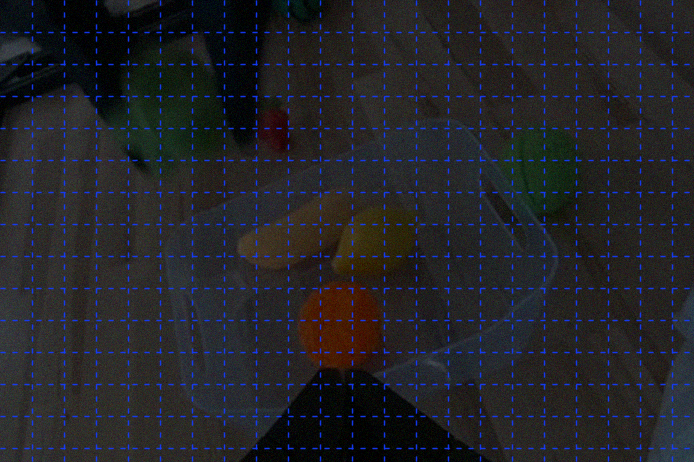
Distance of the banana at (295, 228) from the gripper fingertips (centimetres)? The gap is 27.9 centimetres.
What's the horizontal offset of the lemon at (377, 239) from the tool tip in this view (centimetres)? Roughly 3.8 centimetres right.
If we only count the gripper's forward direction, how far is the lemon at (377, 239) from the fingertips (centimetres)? It's 25.4 centimetres.
